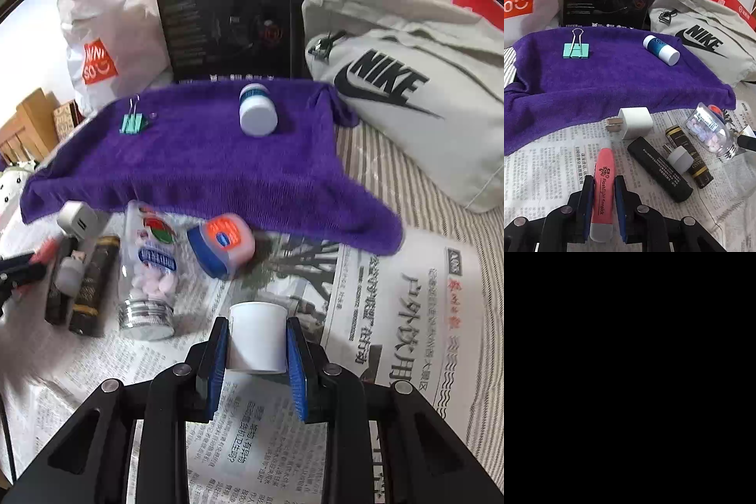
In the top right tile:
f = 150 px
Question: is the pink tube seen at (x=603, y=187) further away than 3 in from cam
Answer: yep

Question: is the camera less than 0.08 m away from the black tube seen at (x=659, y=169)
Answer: nope

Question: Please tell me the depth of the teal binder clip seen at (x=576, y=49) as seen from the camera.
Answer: Looks like 222 mm.

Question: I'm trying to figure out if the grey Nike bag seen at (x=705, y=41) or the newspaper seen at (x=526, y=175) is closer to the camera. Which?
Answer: The newspaper, by the look of it.

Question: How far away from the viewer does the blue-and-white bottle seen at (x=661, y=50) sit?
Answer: It's roughly 272 mm from the lens.

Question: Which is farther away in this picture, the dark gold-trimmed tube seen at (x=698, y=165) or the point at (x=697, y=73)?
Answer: The point at (x=697, y=73) is the more distant one.

